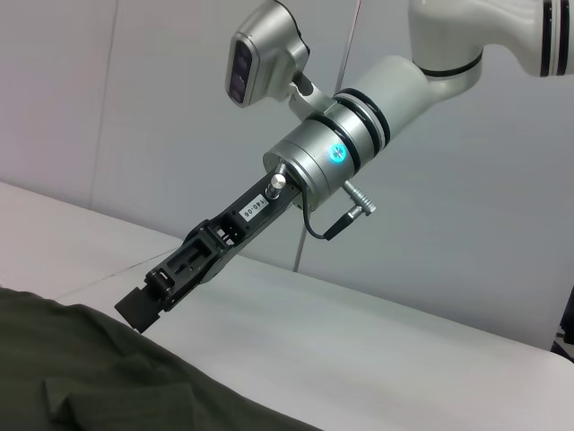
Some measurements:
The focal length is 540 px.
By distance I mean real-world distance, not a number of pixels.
| d(point [508, 361], point [486, 133]) | 11.7 in |
| deeper object, point [353, 76] vs point [114, 348] | Point [353, 76] |
| measured depth of point [486, 133] | 29.3 in |
| point [183, 39] depth value | 33.0 in |
| distance camera to point [564, 99] | 28.1 in |
| point [163, 21] or point [508, 361] in front | Point [508, 361] |
